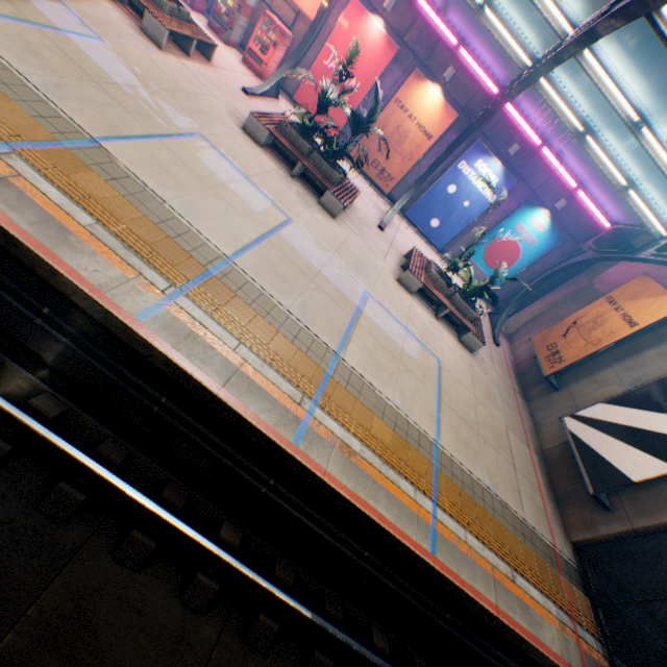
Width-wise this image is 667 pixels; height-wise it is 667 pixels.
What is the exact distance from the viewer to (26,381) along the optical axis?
4383 millimetres

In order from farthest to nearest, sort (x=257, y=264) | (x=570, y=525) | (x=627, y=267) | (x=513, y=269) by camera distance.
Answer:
(x=513, y=269), (x=627, y=267), (x=570, y=525), (x=257, y=264)

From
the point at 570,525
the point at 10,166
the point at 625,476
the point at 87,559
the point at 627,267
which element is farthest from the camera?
the point at 627,267

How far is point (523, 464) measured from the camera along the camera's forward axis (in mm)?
9734

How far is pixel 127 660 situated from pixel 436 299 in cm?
1159

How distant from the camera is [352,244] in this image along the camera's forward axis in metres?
10.9

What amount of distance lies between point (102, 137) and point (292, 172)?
5.99 metres

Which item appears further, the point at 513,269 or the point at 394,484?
the point at 513,269

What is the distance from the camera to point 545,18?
752cm

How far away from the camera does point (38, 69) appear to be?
602 centimetres

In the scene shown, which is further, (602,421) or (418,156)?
(418,156)

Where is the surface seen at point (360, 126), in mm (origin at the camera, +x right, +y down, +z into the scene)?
(802, -6247, 10070)

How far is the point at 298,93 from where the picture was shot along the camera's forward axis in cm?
1543

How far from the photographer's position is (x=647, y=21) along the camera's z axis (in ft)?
16.1

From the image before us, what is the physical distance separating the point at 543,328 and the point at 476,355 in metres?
5.36

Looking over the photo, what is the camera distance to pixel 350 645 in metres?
4.75

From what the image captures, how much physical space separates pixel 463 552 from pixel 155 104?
11643 millimetres

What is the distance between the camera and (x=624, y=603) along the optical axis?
727 cm

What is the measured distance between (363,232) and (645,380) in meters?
10.0

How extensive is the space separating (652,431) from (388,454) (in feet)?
23.4

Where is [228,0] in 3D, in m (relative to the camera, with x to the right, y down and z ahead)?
(-4.32, -13.74, 13.77)

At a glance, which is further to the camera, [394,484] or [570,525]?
[570,525]

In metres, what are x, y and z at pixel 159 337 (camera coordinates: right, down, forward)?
(-2.39, 0.05, 4.60)
